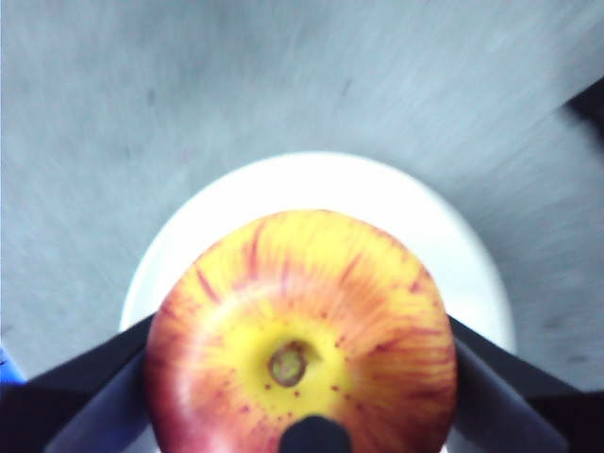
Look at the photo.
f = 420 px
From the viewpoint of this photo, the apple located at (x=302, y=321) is 84 mm away.
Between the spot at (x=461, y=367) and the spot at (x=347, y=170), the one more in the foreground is the spot at (x=461, y=367).
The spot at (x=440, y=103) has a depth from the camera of 269 mm.
